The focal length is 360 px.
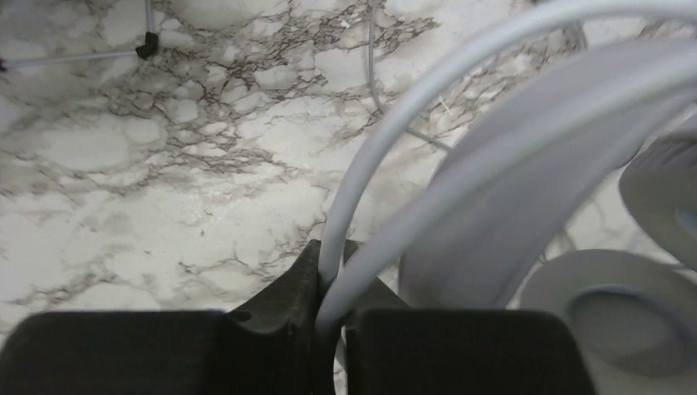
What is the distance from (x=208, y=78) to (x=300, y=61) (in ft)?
0.292

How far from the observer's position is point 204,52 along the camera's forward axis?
1.122ft

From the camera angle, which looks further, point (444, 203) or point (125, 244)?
point (125, 244)

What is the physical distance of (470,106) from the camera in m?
0.351

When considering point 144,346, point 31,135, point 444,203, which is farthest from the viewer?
point 31,135

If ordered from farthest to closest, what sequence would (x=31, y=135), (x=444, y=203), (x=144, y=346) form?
(x=31, y=135) → (x=444, y=203) → (x=144, y=346)

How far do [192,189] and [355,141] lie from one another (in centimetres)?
16.3

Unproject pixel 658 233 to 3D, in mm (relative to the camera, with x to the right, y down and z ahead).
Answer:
(148, 17, 167)

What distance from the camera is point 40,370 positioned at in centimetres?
3.0

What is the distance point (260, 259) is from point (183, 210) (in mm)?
87

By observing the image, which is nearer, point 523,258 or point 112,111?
point 523,258

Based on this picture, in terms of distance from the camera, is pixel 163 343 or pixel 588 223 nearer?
pixel 163 343

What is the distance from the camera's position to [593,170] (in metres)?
0.068

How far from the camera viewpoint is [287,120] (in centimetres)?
34.6

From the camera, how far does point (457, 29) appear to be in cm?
34.9

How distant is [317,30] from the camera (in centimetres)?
34.5

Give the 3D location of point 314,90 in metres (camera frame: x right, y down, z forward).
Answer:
(-0.032, -0.103, 0.346)

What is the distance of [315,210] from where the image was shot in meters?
0.348

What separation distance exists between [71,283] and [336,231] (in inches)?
14.12

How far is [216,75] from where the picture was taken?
1.124 ft

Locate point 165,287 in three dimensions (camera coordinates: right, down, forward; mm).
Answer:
(-176, 87, 345)

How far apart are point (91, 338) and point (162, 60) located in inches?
14.68

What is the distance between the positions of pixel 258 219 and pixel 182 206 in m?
0.074
